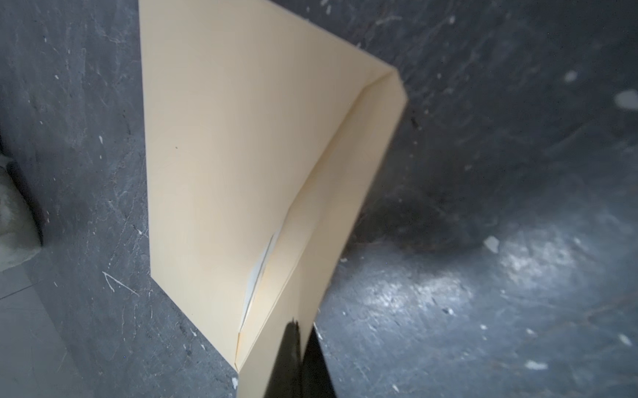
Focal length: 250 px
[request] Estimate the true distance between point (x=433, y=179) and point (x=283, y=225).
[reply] 7.4 centimetres
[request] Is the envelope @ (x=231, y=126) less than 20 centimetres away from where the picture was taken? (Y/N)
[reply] Y
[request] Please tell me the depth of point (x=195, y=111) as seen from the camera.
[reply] 13.7 centimetres
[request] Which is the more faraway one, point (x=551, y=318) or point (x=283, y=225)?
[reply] point (x=283, y=225)
